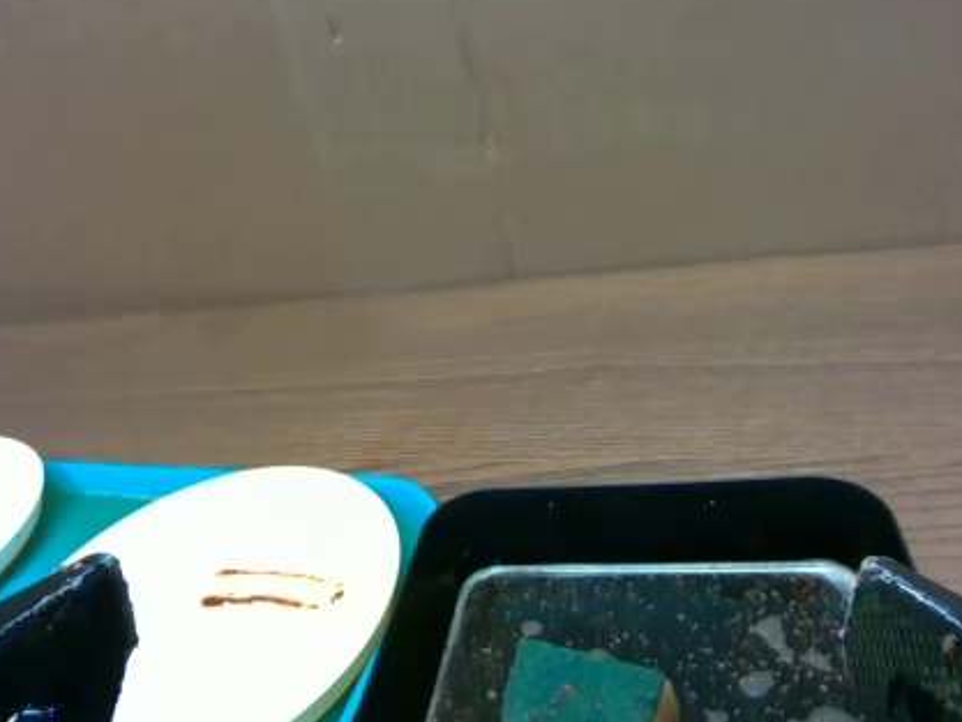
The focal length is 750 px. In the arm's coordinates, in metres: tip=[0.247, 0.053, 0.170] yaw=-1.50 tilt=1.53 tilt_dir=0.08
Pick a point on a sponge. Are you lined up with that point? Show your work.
Sponge: pixel (580, 695)
Where the gripper would land if it went straight down: below the picture
Error right in the picture ≈ 0.002 m
Error up in the picture ≈ 0.098 m
Picture right, in the arm's axes = (cos(yaw), sin(yaw)) = (cos(-1.50), sin(-1.50)) = (0.071, -0.997)
Picture up, in the arm's axes = (-sin(yaw), cos(yaw)) = (0.997, 0.071)
Move = error right · picture right + error up · picture up = 0.002 · (0.071, -0.997) + 0.098 · (0.997, 0.071) = (0.098, 0.005) m
Goal = tip + move = (0.247, 0.053) + (0.098, 0.005) = (0.345, 0.058) m
Length of the move = √(0.098² + 0.005²) = 0.098 m
Lined up (within 0.02 m)? 0.098 ≥ 0.02, so no
